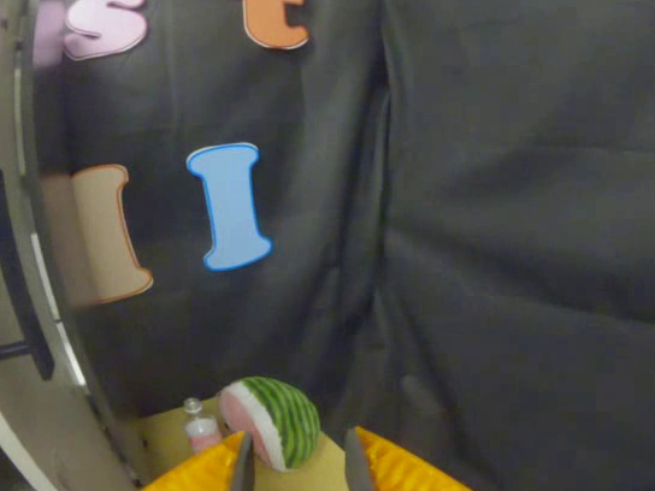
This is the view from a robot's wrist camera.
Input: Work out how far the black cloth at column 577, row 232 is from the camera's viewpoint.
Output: 55.2 centimetres.
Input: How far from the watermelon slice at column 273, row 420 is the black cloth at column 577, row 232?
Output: 65.0 centimetres.
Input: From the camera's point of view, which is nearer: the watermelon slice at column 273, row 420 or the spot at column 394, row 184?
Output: The watermelon slice at column 273, row 420.
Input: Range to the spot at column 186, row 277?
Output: 78.2 centimetres.
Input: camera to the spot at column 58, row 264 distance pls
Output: 35.1 centimetres.
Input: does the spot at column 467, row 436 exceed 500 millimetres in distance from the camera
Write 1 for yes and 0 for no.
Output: 1
